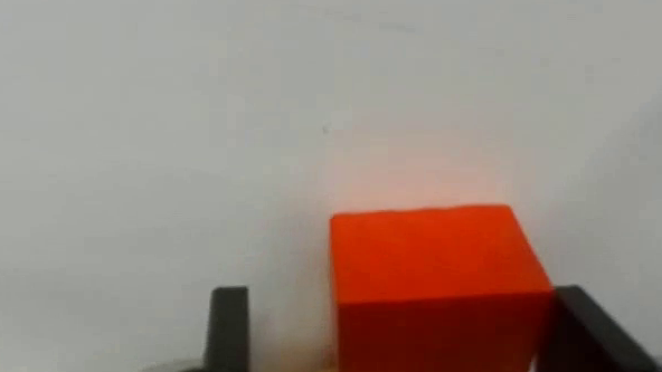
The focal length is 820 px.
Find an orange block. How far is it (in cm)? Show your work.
Position in the image: (441, 307)
Endpoints: (335, 314), (552, 301)
Span in pixels = √((552 − 335)² + (314 − 301)²) = 217 px
Real span ≈ 4.1 cm
Distance from the camera = focal length × real span ÷ span in pixels = 820 × 4.1 ÷ 217 = 15.5 cm
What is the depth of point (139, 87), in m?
0.15
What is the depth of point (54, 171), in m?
0.17
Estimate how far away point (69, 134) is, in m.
0.16
